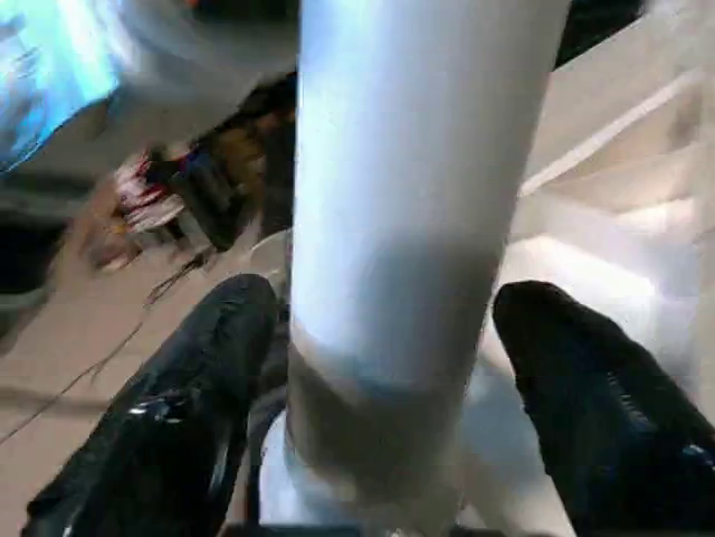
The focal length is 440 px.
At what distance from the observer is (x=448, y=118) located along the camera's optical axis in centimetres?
6.4

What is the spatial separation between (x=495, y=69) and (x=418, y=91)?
0.011 meters

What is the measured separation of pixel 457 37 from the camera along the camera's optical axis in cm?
6.0

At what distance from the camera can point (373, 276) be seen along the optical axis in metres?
0.072

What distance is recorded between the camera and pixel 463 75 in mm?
62

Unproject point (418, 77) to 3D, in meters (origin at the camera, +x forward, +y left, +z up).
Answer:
(0.062, -0.008, 0.027)

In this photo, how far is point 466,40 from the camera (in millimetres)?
60

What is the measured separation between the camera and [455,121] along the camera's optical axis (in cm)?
6.4

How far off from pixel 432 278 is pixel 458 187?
1.5 cm

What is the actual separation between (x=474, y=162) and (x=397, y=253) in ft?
0.059

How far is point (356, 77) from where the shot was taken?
0.064 meters

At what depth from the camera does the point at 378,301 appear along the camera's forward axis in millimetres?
73

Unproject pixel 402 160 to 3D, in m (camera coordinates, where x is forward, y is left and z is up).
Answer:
(0.066, -0.007, 0.017)
